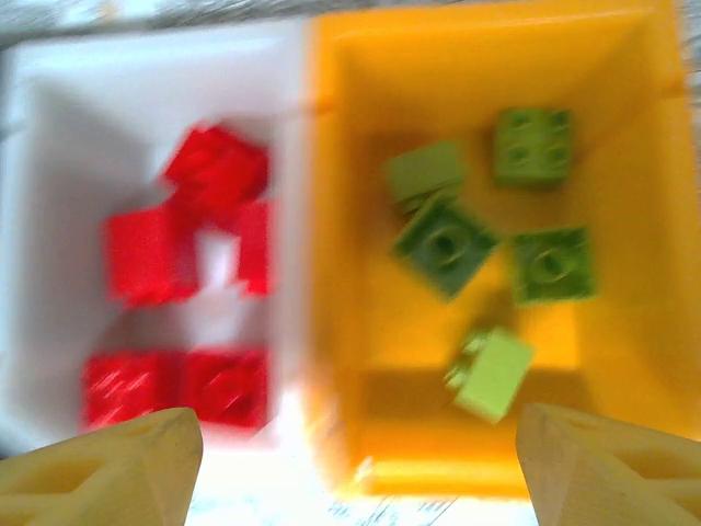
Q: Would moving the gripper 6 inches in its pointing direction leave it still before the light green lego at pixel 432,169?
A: No.
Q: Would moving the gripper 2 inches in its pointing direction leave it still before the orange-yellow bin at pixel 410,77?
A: Yes.
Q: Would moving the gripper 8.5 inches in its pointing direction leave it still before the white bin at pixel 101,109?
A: No.
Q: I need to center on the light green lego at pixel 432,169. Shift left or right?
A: Right.
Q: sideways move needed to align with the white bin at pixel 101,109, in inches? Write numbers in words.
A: Four inches left.
